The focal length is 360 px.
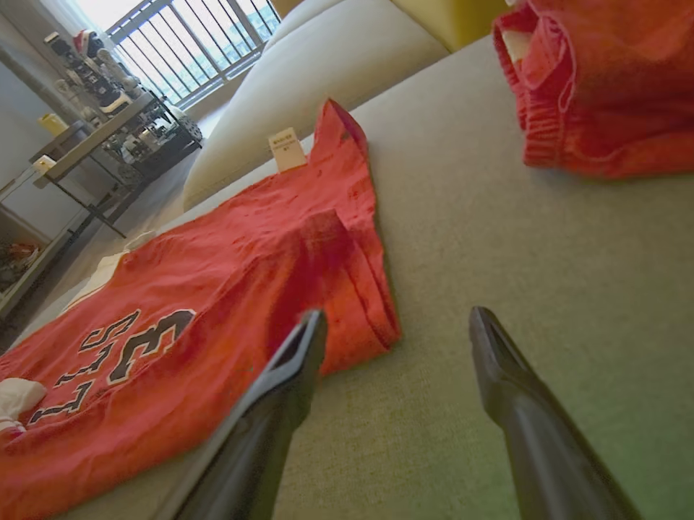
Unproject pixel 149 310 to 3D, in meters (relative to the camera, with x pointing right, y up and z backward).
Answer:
(-0.155, -0.041, -0.300)

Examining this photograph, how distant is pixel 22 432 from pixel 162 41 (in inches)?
168.50

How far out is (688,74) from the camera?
4.75 inches

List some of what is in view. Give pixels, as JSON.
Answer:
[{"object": "jersey", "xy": [218, 289]}]

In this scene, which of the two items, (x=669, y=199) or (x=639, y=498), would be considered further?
(x=669, y=199)

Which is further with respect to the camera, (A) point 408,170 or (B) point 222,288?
(A) point 408,170

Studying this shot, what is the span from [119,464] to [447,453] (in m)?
0.173

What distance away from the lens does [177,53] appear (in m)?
3.702

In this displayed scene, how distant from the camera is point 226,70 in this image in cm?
378.8

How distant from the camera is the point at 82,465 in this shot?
201mm

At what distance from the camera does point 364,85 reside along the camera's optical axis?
609 millimetres

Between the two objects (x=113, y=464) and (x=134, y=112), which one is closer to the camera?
(x=113, y=464)

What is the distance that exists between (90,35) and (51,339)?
3.657 m

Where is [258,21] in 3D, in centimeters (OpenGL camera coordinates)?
(-80.2, 219.6, -354.5)

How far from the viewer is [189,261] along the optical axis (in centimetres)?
32.4

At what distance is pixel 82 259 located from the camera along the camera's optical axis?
2366 millimetres

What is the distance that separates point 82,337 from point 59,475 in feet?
0.529

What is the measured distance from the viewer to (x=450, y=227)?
0.617 ft
